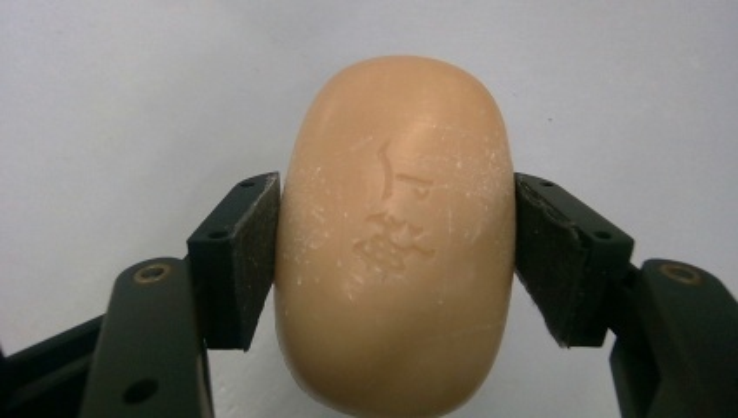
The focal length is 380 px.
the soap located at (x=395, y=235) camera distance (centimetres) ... 7.9
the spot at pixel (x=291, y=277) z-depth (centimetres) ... 8.6
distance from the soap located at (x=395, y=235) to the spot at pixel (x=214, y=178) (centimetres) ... 12.1
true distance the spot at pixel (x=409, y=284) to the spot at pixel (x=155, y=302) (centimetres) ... 4.7
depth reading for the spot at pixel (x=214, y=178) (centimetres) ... 17.2
